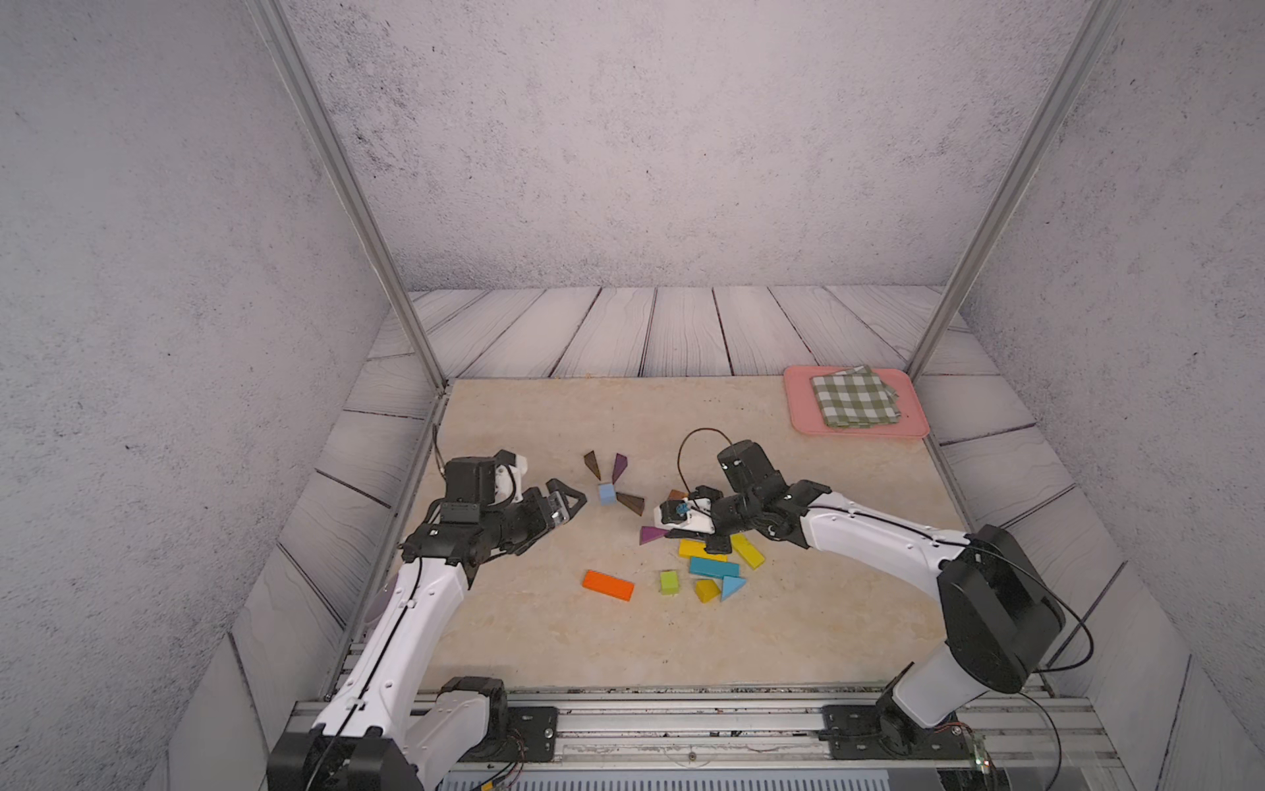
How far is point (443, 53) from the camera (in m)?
0.76
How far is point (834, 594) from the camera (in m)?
0.89
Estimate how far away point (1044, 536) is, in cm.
86.3
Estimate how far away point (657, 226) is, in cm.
97.9
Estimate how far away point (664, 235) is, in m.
1.00
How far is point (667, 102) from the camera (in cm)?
81.6
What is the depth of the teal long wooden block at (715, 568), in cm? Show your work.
Edge pixels: (688, 565), (742, 570)
Actual span ≈ 10.1 cm
Span in pixels = √((742 − 688)² + (570 − 565)²) = 54 px
Focal length ≈ 500 px
Depth = focal length × actual span ÷ span in pixels = 500 × 10.1 ÷ 54 = 93.5 cm
